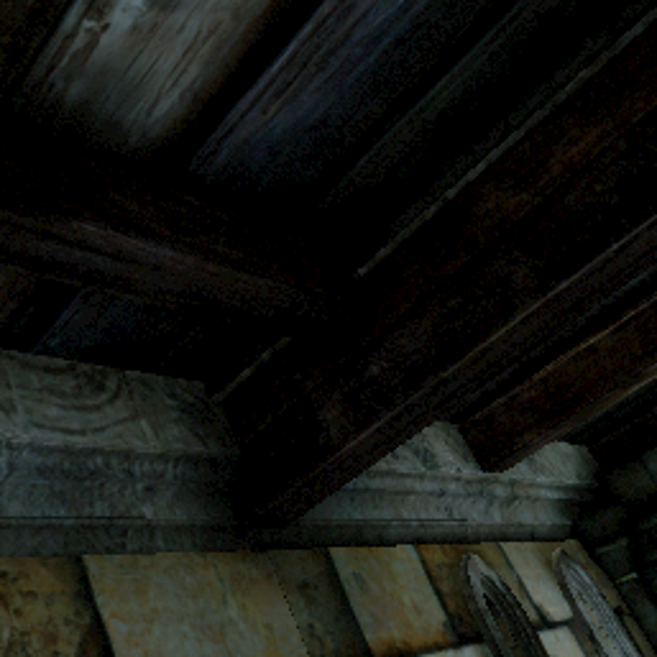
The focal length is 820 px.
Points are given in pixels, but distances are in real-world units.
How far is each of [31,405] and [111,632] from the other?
666 millimetres

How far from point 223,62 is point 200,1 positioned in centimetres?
17

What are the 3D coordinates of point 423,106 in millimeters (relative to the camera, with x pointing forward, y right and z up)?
(2232, 222, 566)

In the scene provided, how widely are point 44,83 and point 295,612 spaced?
1.88m

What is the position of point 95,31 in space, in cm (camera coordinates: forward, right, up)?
(161, -47, 58)

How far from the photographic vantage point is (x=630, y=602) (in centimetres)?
484

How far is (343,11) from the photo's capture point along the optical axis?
6.13ft

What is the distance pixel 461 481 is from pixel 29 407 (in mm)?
2382

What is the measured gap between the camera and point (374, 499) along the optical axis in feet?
11.3

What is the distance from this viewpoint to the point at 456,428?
4246 mm

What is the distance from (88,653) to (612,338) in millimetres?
2752

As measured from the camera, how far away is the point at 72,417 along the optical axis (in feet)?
7.48

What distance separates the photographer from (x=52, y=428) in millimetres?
2192

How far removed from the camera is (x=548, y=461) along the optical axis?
489cm

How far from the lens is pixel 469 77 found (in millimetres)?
2226

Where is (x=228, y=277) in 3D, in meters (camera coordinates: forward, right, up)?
(2.05, -0.26, 0.12)

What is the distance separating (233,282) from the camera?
6.82ft
